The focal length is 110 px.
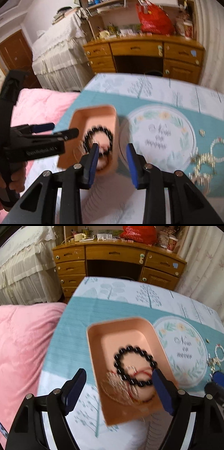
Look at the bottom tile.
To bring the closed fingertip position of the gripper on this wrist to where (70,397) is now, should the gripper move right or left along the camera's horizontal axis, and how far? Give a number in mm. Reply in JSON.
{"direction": "left", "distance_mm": 40}

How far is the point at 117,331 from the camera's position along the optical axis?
0.767 feet

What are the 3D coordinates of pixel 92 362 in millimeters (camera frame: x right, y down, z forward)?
(-30, 38, 160)

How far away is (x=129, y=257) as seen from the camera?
2.157ft

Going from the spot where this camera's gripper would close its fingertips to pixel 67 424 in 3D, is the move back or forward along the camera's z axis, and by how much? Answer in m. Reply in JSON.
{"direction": "back", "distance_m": 0.084}

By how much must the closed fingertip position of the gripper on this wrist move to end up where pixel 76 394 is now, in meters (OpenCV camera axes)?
(-0.039, 0.008, -0.049)

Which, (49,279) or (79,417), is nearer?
(79,417)

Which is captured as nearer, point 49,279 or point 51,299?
point 49,279

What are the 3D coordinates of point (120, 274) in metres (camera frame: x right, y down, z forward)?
(0.068, -0.572, 0.827)

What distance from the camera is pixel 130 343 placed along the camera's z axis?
22.9cm

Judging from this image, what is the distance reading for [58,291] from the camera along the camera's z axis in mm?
1080

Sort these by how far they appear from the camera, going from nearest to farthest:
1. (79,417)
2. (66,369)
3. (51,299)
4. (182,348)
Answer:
(79,417) < (66,369) < (182,348) < (51,299)

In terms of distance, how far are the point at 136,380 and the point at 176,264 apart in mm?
928

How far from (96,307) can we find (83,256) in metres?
0.780

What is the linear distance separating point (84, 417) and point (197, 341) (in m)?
0.350

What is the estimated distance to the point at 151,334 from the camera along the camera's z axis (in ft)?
0.683

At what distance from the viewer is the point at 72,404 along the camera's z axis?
69 mm

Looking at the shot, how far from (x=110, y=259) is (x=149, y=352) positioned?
847 mm

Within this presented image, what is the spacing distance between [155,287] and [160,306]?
11.6 centimetres

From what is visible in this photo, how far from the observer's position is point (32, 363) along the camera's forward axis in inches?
13.06

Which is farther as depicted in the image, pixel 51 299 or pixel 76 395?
pixel 51 299

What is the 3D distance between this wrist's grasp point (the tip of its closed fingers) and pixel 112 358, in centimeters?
8.4

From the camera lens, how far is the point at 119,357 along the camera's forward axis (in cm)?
20.9

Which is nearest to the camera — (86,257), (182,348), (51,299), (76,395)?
(76,395)

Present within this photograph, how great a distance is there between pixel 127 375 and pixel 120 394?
4.0cm

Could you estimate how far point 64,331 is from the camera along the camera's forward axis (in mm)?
241

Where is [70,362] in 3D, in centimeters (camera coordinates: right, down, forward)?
(-8.6, 5.1, 20.6)
